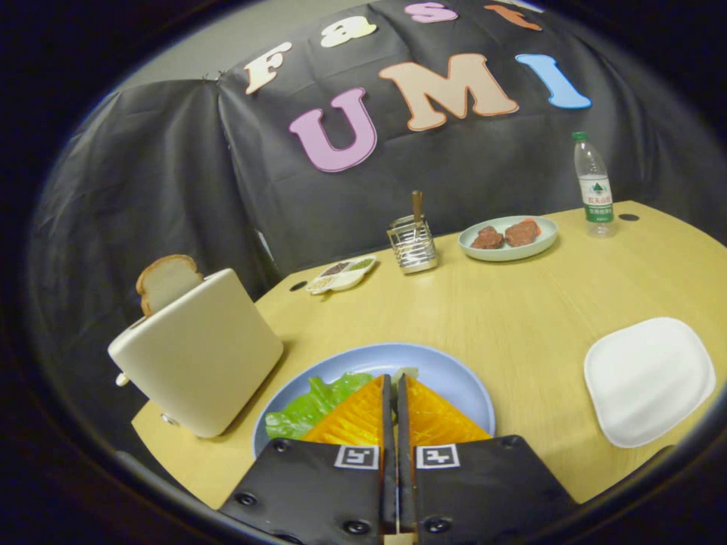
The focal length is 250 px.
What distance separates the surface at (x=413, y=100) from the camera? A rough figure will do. Close to 62 centimeters.
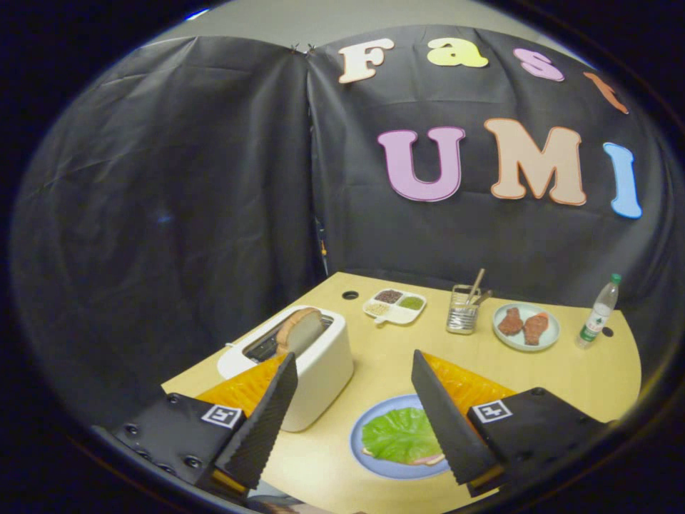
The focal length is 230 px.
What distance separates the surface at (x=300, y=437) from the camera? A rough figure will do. Close to 29 centimeters.
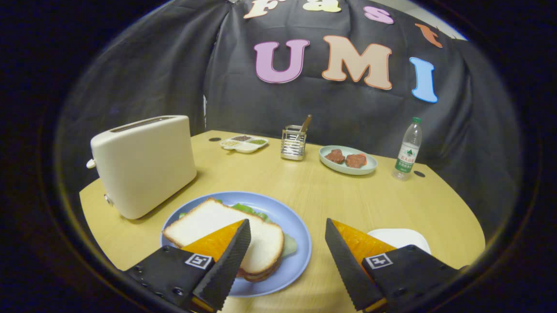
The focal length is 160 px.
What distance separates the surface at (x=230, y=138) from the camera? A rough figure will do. Close to 70 centimeters.
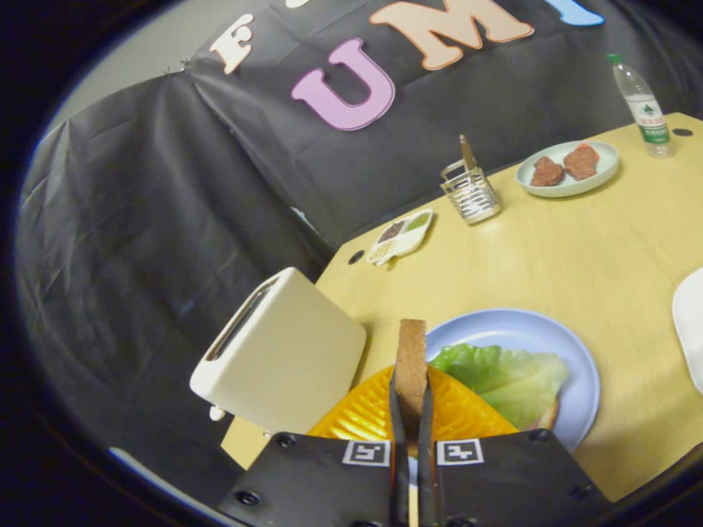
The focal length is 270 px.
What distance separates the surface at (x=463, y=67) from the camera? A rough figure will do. Close to 50 centimeters.
